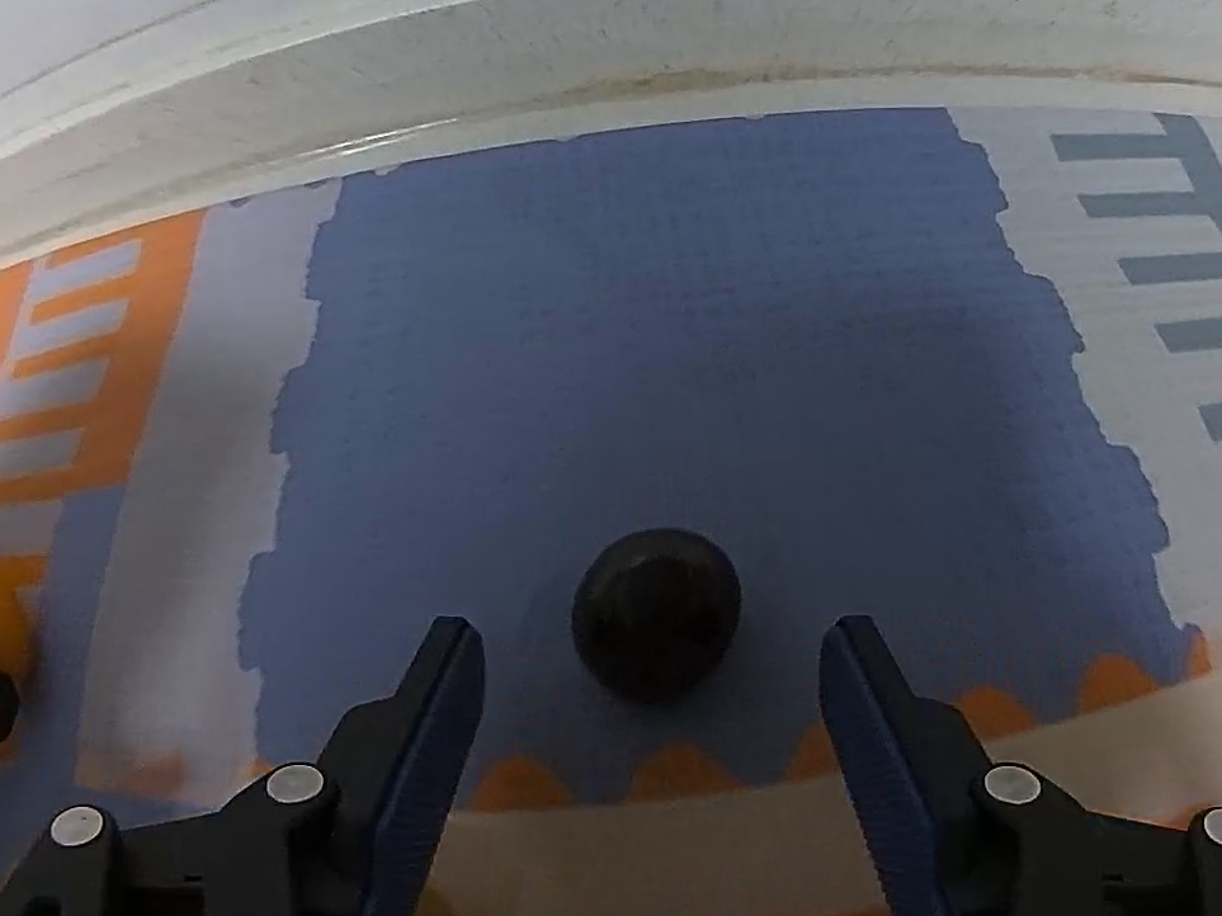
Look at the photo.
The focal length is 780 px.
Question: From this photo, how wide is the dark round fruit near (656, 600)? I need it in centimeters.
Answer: Somewhere near 2.9 cm.

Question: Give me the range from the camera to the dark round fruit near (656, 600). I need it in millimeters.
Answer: That's 119 mm.

